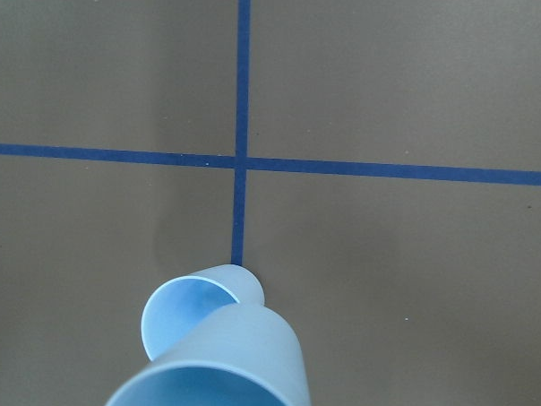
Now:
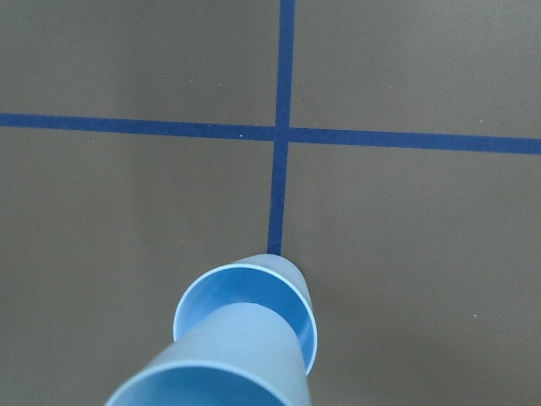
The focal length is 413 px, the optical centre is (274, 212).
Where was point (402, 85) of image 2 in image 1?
[340, 121]
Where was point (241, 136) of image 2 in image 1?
[207, 164]
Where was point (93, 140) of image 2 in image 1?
[87, 167]
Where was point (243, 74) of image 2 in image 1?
[208, 112]
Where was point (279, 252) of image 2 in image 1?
[241, 262]
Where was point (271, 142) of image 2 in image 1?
[232, 170]
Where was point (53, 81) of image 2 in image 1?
[53, 117]
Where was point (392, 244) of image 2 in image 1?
[334, 256]
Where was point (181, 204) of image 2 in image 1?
[159, 221]
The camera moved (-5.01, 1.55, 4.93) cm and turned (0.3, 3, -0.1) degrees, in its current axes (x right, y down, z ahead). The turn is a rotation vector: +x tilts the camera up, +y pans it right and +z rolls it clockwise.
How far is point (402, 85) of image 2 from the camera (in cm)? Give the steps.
Match in image 1: (340, 121)
Lens distortion: small
With the camera's turn undone = (340, 121) rotated by (-0.3, -3, 0.1) degrees = (318, 124)
Shift in x = 318 − 402 = -84 px
Pixels from centre = 318 − 274 = 44 px
Depth = (focal length × move right − pixels from centre × move ahead) ÷ shift = (413 × (-5.01) − 44 × 4.93) ÷ (-84) = (-2069.13 − 216.92) ÷ (-84) = -2286.05 ÷ (-84) = 27.2 cm
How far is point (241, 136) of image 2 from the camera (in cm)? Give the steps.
Match in image 1: (207, 164)
Lens distortion: small
With the camera's turn undone = (207, 164) rotated by (-0.3, -3, 0.1) degrees = (185, 166)
Shift in x = 185 − 241 = -56 px
Pixels from centre = 185 − 274 = -89 px
Depth = (focal length × move right − pixels from centre × move ahead) ÷ shift = (413 × (-5.01) − (-89) × 4.93) ÷ (-56) = (-2069.13 − (-438.77)) ÷ (-56) = -1630.36 ÷ (-56) = 29.1 cm
